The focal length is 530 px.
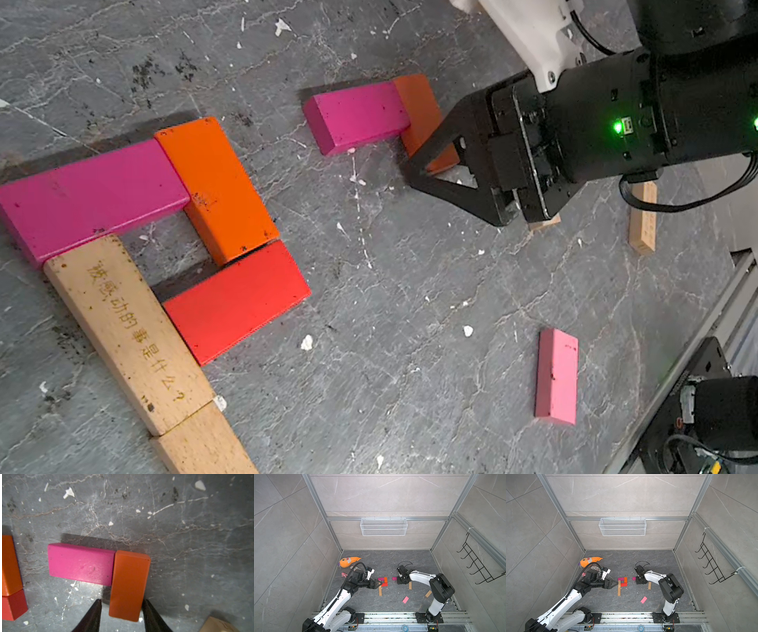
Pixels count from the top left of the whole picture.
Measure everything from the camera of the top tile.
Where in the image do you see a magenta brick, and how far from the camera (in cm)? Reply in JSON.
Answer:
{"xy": [92, 198], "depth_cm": 22.6}

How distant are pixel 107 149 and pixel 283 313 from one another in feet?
0.316

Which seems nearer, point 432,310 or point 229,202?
point 229,202

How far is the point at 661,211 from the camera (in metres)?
0.393

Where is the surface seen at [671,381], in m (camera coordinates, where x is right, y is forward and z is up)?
(0.278, 0.453, -0.128)

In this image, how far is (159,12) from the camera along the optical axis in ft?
0.910

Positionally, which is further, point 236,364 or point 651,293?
point 651,293

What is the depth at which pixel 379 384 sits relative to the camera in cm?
28.7

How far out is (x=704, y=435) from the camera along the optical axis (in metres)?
0.418

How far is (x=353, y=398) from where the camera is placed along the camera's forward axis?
0.908ft

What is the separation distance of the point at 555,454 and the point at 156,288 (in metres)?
0.270

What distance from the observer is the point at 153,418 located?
21.6 centimetres

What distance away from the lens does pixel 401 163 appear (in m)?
0.336

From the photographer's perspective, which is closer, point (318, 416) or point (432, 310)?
point (318, 416)

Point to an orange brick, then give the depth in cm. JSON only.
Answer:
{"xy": [217, 190], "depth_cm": 25.4}

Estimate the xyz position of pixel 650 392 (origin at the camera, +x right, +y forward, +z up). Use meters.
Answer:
(0.244, 0.431, -0.130)

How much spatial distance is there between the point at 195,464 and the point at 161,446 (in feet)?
0.047

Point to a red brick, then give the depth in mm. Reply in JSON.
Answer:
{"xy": [238, 301], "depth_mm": 244}

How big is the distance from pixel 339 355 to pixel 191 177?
0.105 m

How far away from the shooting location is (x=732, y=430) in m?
0.398
